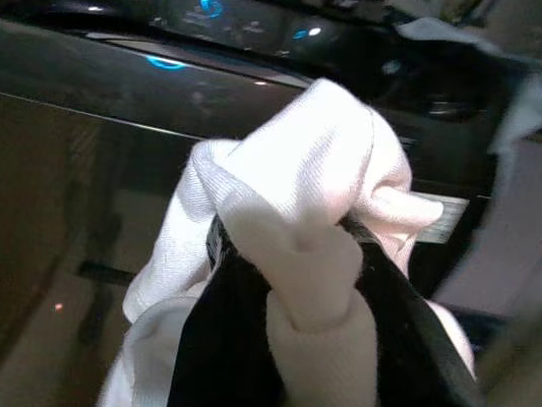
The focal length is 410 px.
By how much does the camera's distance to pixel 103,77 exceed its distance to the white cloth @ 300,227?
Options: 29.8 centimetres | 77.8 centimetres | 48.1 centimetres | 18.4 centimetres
18.4 centimetres
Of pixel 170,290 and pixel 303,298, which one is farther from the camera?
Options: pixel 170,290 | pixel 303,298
pixel 170,290
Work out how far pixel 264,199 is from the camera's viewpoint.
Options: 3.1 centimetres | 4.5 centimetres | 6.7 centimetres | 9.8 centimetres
6.7 centimetres
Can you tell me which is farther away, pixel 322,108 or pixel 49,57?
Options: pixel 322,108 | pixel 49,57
pixel 49,57
